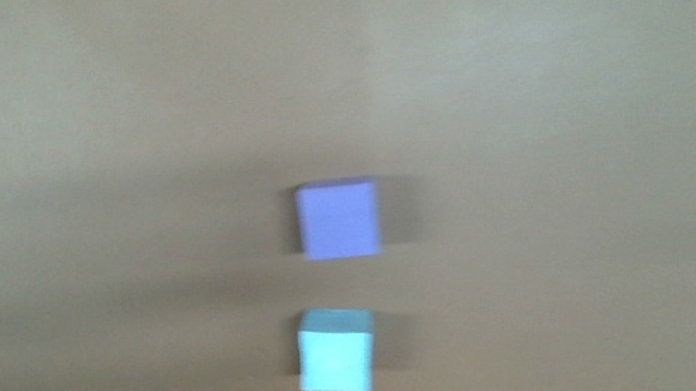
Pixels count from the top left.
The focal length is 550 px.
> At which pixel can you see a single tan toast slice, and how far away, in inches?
I don't see the single tan toast slice anywhere in the frame.
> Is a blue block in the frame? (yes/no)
Yes
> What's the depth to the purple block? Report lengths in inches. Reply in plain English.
Its depth is about 17.8 inches.
